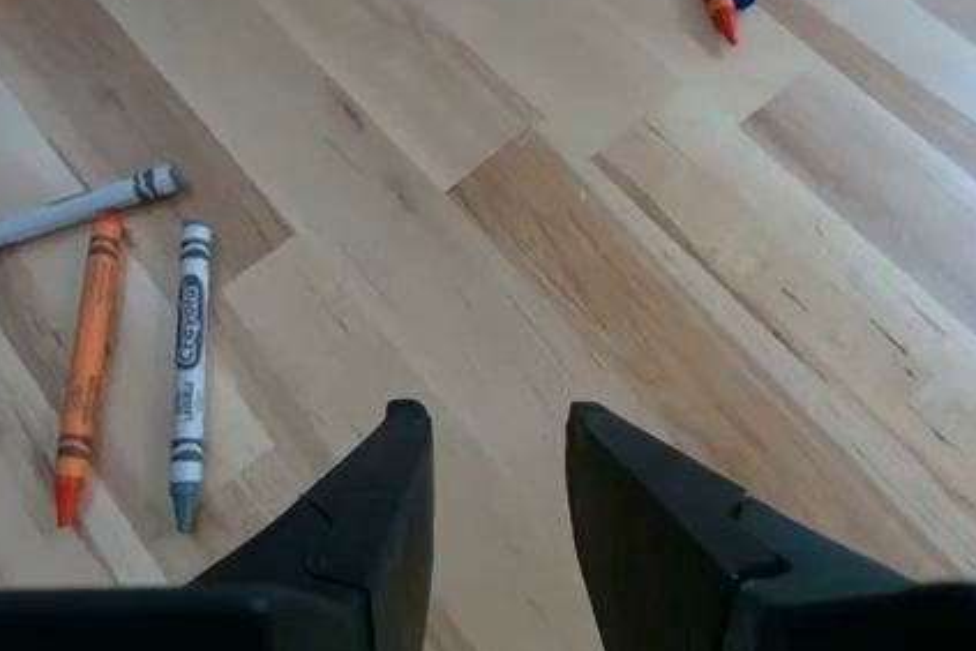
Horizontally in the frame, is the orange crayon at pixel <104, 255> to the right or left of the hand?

left

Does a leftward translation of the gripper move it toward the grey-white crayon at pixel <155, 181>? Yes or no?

yes

